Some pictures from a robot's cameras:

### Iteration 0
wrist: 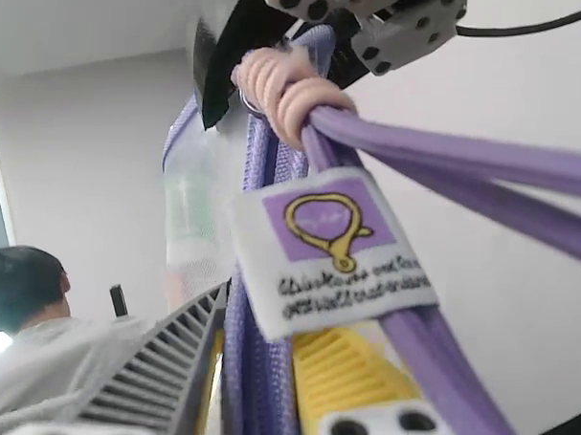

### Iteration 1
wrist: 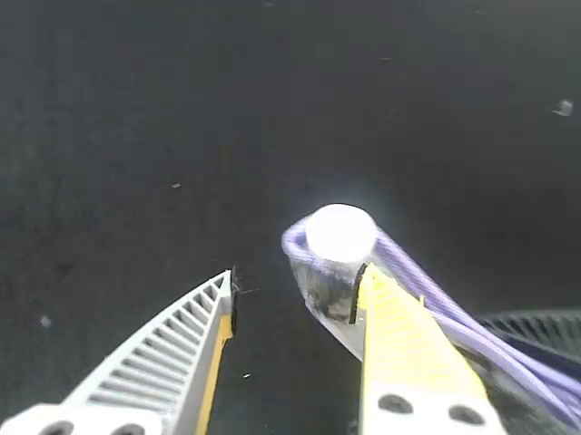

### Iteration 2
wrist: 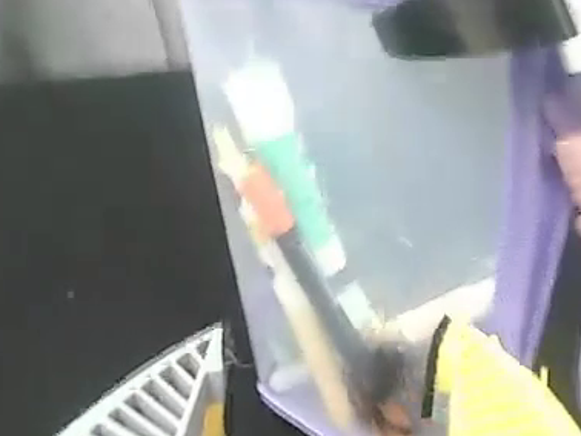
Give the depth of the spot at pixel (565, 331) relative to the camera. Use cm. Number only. 41.6
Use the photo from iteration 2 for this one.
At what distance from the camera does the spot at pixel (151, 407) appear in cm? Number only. 10.9
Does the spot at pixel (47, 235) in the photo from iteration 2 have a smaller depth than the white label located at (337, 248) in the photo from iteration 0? No.
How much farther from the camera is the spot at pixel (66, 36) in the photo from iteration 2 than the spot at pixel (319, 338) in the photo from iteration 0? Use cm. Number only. 54.7
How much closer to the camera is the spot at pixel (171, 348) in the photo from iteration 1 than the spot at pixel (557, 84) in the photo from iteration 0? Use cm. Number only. 58.2
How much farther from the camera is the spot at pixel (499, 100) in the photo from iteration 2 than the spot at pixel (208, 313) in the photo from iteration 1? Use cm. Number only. 6.4
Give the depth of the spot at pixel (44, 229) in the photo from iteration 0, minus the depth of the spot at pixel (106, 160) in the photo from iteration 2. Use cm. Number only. 134.3
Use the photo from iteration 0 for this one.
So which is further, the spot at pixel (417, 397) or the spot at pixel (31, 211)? spot at pixel (31, 211)
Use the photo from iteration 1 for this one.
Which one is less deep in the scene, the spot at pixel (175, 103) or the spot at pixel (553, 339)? spot at pixel (553, 339)
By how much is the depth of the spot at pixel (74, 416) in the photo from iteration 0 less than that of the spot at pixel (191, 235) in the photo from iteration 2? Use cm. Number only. 38.3
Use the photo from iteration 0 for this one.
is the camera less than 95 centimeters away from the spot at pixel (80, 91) No.
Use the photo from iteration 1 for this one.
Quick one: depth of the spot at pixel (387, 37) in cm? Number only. 44.5
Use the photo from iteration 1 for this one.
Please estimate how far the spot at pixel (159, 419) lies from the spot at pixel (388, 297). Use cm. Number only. 6.4
